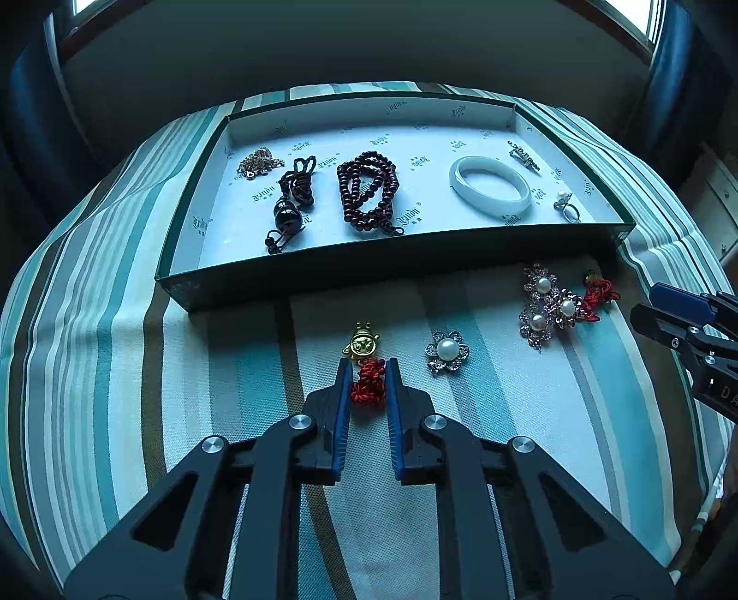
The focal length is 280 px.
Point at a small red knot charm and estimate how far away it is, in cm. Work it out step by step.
Pixel: (367, 392)
Edges: (366, 405), (371, 358)
Apparent span = √((371 − 366)² + (405 − 358)²) = 47 px
True span ≈ 2.1 cm
Distance from the camera = focal length × true span / apparent span = 280 × 2.1 / 47 = 12.5 cm
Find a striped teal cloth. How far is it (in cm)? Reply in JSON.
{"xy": [229, 374], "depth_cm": 12.6}
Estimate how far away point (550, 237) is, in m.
0.141
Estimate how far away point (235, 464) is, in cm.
6.3
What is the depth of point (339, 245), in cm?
12.0
